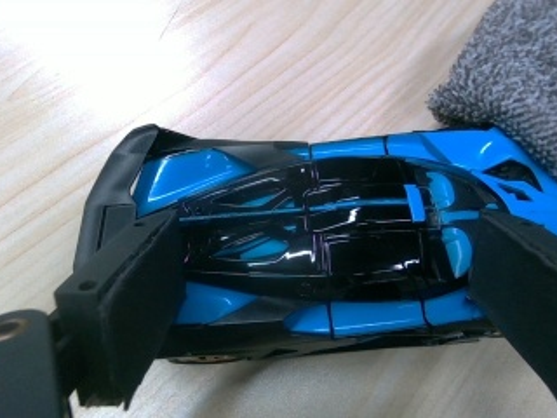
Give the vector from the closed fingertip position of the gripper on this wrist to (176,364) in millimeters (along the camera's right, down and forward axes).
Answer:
(-45, 41, 5)

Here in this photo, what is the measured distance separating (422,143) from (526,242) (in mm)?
56

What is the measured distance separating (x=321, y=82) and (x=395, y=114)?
0.037 meters

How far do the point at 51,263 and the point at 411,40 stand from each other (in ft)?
0.609

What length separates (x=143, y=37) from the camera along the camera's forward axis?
0.193m

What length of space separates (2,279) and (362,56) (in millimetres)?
175

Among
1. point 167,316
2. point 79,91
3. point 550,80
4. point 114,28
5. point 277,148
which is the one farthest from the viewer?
point 114,28

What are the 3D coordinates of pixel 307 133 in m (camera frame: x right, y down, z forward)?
(0.012, -0.032, 0.159)

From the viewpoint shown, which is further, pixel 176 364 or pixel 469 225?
pixel 176 364

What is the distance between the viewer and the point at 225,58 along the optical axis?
0.601 feet

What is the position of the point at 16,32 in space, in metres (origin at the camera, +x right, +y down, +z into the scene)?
(-0.135, -0.091, 0.198)

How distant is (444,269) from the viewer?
0.289 feet

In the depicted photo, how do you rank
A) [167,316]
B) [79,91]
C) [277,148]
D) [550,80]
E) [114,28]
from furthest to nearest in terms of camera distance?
[114,28]
[79,91]
[550,80]
[277,148]
[167,316]

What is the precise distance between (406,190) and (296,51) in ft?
0.385

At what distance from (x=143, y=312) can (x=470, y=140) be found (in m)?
0.110

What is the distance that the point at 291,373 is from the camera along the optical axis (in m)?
0.115

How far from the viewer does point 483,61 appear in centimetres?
13.0

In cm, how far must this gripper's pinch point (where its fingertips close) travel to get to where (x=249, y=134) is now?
6.6

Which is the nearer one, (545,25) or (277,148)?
(277,148)

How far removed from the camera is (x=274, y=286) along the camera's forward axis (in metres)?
0.089

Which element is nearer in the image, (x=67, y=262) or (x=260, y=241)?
(x=260, y=241)

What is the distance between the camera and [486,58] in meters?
0.130

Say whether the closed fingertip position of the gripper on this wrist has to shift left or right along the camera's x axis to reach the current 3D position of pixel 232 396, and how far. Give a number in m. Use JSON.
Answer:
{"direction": "left", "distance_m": 0.027}

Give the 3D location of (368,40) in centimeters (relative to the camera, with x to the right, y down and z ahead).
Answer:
(4.5, -8.3, 18.6)

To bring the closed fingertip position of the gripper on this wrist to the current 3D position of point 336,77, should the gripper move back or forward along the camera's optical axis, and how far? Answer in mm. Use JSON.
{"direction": "forward", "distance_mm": 61}

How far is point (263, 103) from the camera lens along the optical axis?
0.168 metres

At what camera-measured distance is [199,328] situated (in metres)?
0.088
